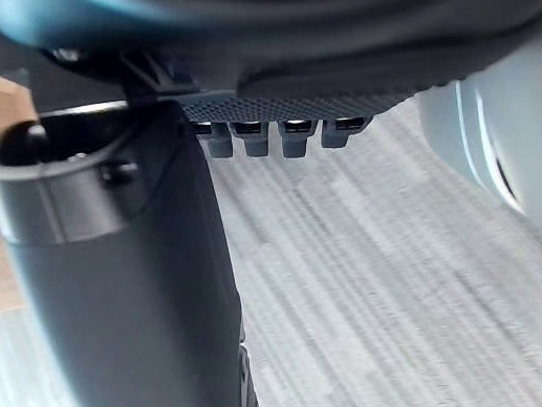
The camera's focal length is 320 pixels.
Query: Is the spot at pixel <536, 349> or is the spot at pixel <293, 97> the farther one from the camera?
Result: It's the spot at pixel <536, 349>.
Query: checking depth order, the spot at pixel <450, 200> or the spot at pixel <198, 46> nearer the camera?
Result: It looks like the spot at pixel <198, 46> is nearer.
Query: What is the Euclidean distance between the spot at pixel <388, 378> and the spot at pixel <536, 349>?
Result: I get 9 inches.
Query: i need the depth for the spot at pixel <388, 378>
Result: The depth is 24 inches.
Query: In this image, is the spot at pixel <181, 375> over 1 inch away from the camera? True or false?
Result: True.
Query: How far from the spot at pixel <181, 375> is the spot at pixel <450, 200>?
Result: Looks like 24 inches.
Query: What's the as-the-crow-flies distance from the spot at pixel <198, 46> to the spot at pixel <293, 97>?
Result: ~1 inch
